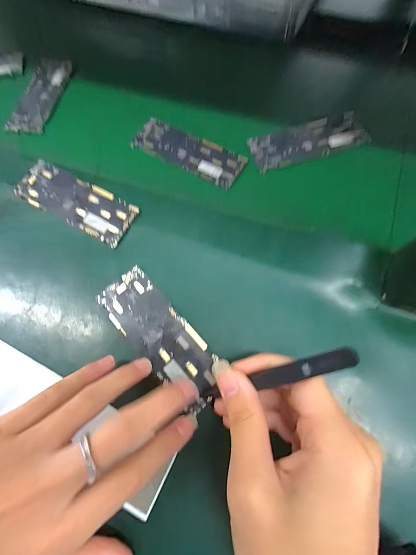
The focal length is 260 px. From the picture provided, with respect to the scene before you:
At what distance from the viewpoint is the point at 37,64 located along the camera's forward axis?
346mm

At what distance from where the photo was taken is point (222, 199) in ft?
0.859

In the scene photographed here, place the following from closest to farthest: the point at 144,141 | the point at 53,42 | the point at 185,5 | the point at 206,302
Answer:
the point at 206,302, the point at 144,141, the point at 185,5, the point at 53,42

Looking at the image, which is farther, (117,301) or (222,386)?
(117,301)

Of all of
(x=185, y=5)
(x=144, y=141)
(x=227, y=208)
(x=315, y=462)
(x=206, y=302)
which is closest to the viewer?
(x=315, y=462)

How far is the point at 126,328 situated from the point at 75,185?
155 millimetres

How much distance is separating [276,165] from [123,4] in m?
0.335

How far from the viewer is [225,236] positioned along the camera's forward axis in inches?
9.51

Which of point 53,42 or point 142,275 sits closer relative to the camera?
point 142,275

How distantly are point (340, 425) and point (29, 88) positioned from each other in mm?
464

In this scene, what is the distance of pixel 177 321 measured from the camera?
21.6 centimetres

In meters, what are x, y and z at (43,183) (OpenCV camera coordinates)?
(-0.166, -0.095, 0.265)

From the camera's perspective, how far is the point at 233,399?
6.12 inches

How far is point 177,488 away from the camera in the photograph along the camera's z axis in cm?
18.4

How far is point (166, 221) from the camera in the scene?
9.97 inches

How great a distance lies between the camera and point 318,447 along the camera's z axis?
0.124m

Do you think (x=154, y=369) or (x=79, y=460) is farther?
(x=154, y=369)

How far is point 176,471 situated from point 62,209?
246mm

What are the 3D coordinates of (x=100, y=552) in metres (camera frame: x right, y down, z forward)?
(-0.063, 0.162, 0.155)

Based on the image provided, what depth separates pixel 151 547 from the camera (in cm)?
17.4

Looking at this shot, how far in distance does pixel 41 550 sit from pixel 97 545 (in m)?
0.047

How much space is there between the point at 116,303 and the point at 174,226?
0.089 metres

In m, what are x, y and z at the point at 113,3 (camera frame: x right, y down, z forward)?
(-0.136, -0.397, 0.380)
